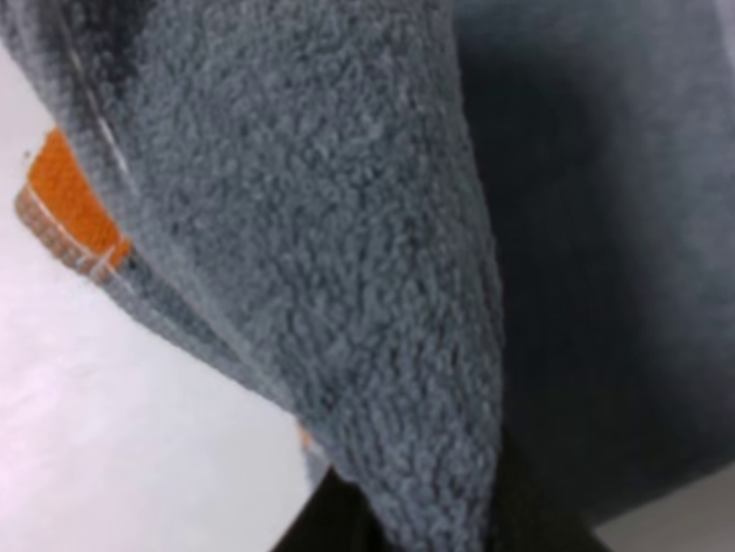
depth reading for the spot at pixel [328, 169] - 109 mm
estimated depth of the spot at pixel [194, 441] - 255 mm
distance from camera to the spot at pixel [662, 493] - 249 mm
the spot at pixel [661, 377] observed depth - 247 mm
